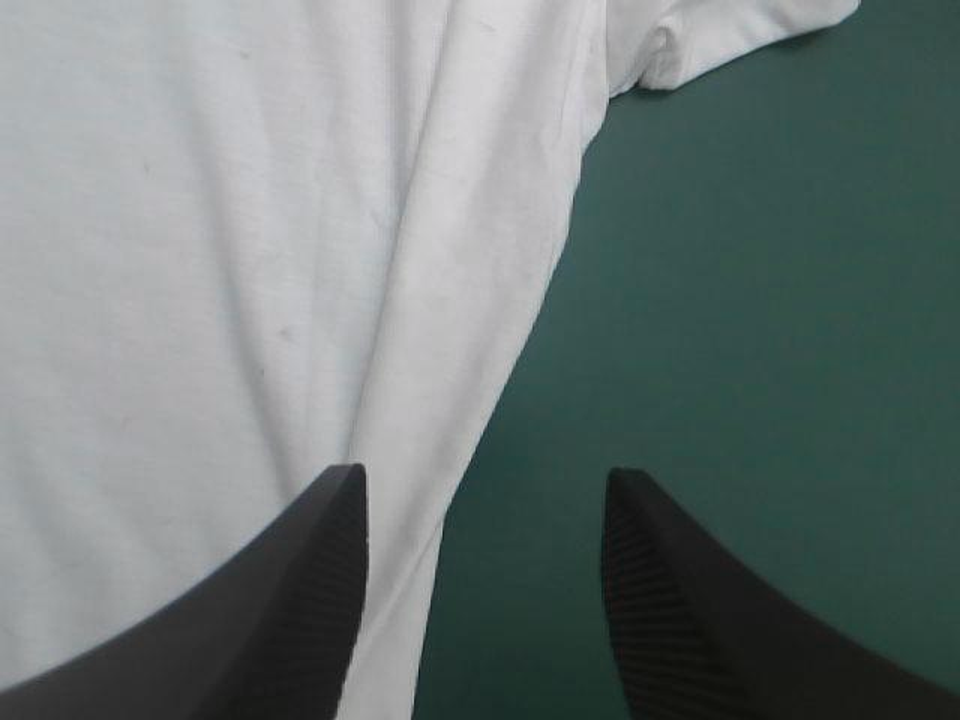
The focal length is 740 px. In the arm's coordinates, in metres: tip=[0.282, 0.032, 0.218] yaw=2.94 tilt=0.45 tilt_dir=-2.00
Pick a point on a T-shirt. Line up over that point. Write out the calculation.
T-shirt: at (285, 213)
Where the gripper would land: (439, 449)
Gap right in the image ≈ -0.054 m
Gap up in the image ≈ 0.079 m
Image right, in the arm's axes = (cos(yaw), sin(yaw)) = (cos(2.94), sin(2.94)) = (-0.980, 0.200)
Image up, in the arm's axes = (-sin(yaw), cos(yaw)) = (-0.200, -0.980)
Move = gap right × image right + gap up × image up = -0.054 × (-0.980, 0.200) + 0.079 × (-0.200, -0.980) = (0.037, -0.088) m
New position = tip + move = (0.282, 0.032) + (0.037, -0.088) = (0.319, -0.056) m
Length of the move = √(0.037² + (-0.088)²) = 0.095 m
Lined up already (within 0.02 m)? 0.095 ≥ 0.02, so no
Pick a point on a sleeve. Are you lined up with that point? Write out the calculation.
Sleeve: at (665, 44)
Where the gripper would land: (439, 449)
Gap right in the image ≈ 0.077 m
Gap up in the image ≈ 0.144 m
Image right, in the arm's axes = (cos(yaw), sin(yaw)) = (cos(2.94), sin(2.94)) = (-0.980, 0.200)
Image up, in the arm's axes = (-sin(yaw), cos(yaw)) = (-0.200, -0.980)
Move = gap right × image right + gap up × image up = 0.077 × (-0.980, 0.200) + 0.144 × (-0.200, -0.980) = (-0.104, -0.126) m
New position = tip + move = (0.282, 0.032) + (-0.104, -0.126) = (0.178, -0.094) m
Length of the move = √((-0.104)² + (-0.126)²) = 0.163 m
Lined up (within 0.02 m)? 0.163 ≥ 0.02, so no
